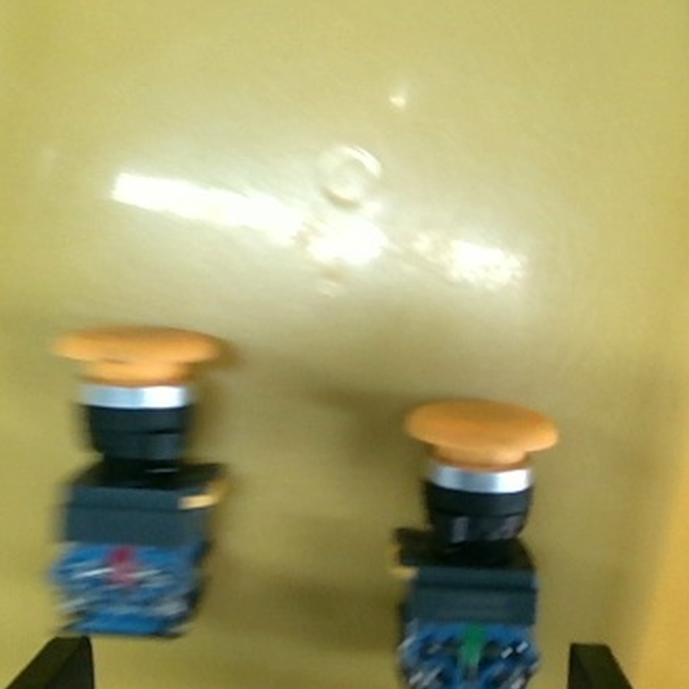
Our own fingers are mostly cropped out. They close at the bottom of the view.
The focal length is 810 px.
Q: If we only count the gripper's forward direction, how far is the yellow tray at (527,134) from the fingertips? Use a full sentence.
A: The remaining forward travel before the fingers are even with the yellow tray at (527,134) is 7.1 cm.
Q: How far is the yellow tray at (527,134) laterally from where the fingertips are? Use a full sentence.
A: The horizontal offset in the image from the tool tip to the yellow tray at (527,134) is 4.9 cm to the right.
